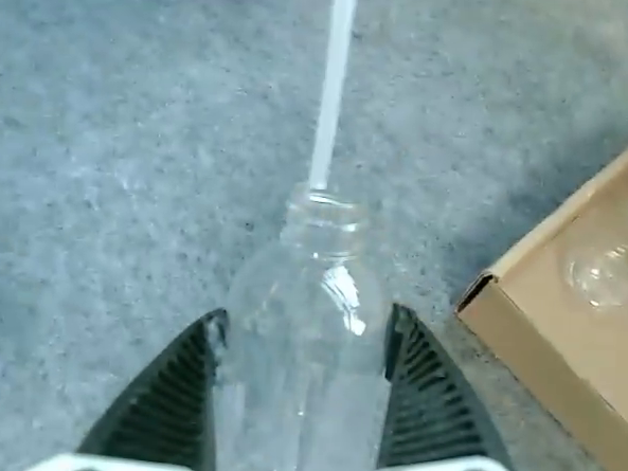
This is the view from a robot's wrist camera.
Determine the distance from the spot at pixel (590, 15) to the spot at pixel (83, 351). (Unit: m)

0.388 meters.

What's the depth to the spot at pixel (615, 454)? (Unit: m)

0.178 meters.

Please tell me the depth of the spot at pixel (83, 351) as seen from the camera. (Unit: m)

0.199 meters.

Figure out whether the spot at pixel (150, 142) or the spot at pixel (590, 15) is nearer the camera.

The spot at pixel (150, 142).

